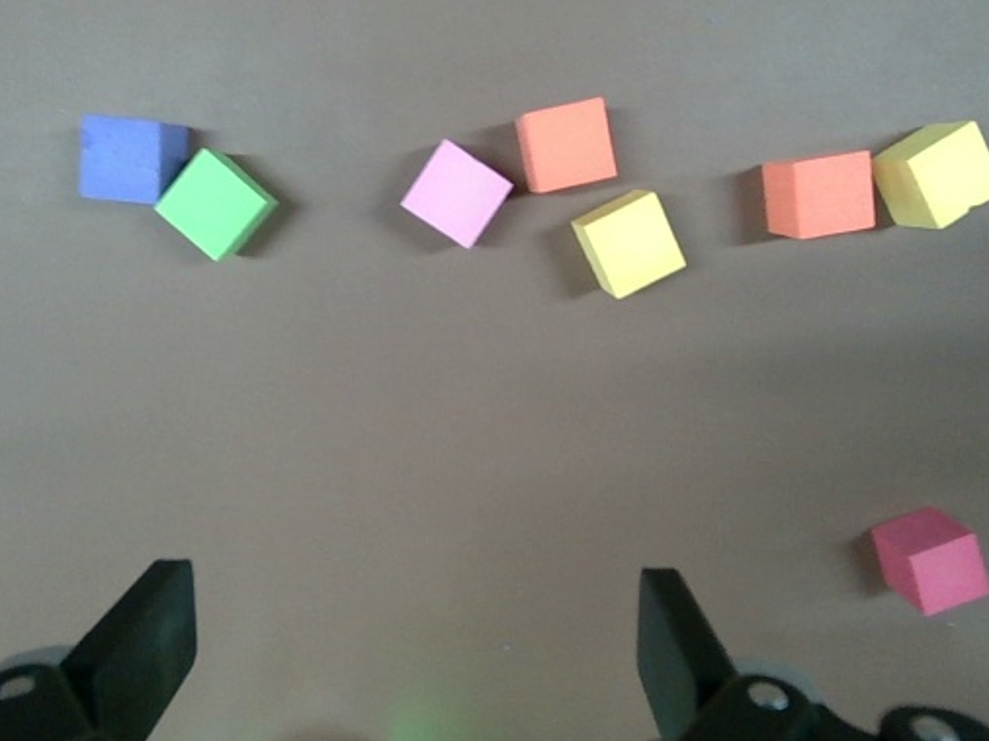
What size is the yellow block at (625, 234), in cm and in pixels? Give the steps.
Physical size ~ 7.0 cm
Edge pixels: (610, 202), (649, 283)
Size in the image = sqrt((649 - 610)**2 + (283 - 202)**2) = 90 px
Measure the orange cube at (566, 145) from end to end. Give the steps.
Physical size ~ 6.6 cm
Edge pixels: (523, 155), (609, 136)
Size in the image = sqrt((609 - 523)**2 + (155 - 136)**2) = 88 px
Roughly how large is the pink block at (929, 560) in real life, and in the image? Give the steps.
Physical size ~ 8.6 cm
Edge pixels: (883, 577), (977, 544)
Size in the image = sqrt((977 - 883)**2 + (577 - 544)**2) = 100 px
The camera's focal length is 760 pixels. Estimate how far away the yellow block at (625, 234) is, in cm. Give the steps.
Depth = focal length * physical size / size in the image = 760 * 7.0 / 90 = 59.1 cm
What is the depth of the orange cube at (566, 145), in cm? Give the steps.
Depth = focal length * physical size / size in the image = 760 * 6.6 / 88 = 57.0 cm
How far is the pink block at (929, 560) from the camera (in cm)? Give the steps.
Depth = focal length * physical size / size in the image = 760 * 8.6 / 100 = 65.4 cm
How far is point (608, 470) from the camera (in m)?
0.680
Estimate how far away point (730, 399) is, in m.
0.672
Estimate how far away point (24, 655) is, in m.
0.683
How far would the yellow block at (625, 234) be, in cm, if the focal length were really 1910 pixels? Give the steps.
Depth = focal length * physical size / size in the image = 1910 * 7.0 / 90 = 148.6 cm
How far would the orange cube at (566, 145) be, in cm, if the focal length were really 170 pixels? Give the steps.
Depth = focal length * physical size / size in the image = 170 * 6.6 / 88 = 12.8 cm
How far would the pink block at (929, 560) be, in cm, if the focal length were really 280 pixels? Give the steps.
Depth = focal length * physical size / size in the image = 280 * 8.6 / 100 = 24.1 cm
